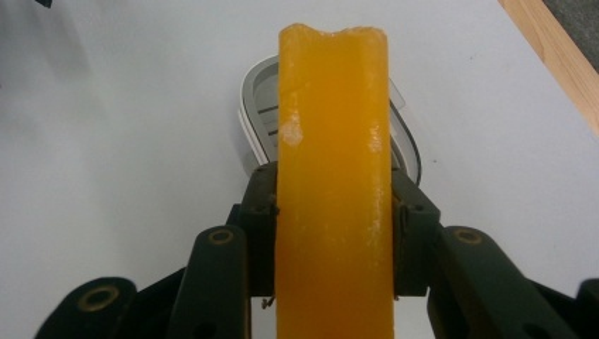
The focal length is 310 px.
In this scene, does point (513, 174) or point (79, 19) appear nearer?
point (513, 174)

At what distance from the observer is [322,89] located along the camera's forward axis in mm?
81

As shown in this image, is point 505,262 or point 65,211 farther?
point 65,211

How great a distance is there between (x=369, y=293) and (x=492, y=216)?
7.72 inches

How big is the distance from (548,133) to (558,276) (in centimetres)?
10.9

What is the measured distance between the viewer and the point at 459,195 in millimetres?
229

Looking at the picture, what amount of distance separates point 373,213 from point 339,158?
0.053ft

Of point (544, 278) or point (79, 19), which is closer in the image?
point (544, 278)

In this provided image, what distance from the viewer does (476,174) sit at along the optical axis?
23.4 cm

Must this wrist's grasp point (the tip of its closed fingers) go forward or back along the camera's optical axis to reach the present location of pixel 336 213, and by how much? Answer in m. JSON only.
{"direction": "back", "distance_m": 0.035}

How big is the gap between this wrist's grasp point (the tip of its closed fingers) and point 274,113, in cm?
10.0

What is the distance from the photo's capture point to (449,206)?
0.227 m

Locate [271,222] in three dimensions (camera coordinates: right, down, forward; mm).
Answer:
(-7, 13, 76)

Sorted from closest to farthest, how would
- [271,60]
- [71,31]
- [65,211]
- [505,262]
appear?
[505,262] → [271,60] → [65,211] → [71,31]

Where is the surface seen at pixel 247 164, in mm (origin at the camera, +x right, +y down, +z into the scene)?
(-38, -3, 232)

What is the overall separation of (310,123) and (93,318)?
6.0 cm

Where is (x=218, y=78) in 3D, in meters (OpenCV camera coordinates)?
(-0.065, -0.074, 0.249)

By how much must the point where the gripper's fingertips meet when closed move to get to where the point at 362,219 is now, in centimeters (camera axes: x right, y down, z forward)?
(0.7, 0.6, -3.5)

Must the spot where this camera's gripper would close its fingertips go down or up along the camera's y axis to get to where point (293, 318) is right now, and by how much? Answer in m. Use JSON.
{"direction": "down", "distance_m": 0.031}

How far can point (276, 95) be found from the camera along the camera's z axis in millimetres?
203

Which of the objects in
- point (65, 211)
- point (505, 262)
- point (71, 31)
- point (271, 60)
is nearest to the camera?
point (505, 262)

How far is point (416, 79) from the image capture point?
25.2cm

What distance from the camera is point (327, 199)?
78 mm

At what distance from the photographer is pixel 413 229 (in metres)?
0.074

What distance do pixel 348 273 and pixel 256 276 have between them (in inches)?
0.91

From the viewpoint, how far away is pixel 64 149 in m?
0.231

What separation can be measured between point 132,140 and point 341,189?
211mm
